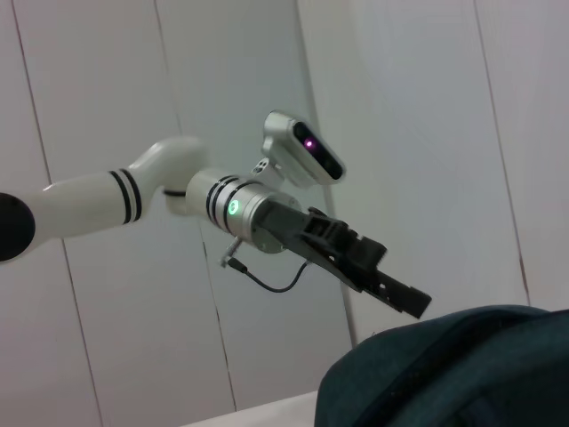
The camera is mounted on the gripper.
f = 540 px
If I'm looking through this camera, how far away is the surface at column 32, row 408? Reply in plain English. 1.35 meters, roughly.
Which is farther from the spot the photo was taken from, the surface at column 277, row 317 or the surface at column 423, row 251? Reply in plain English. The surface at column 277, row 317.
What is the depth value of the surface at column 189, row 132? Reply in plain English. Roughly 1.36 meters from the viewpoint.
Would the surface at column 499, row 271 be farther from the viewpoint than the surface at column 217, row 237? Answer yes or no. No
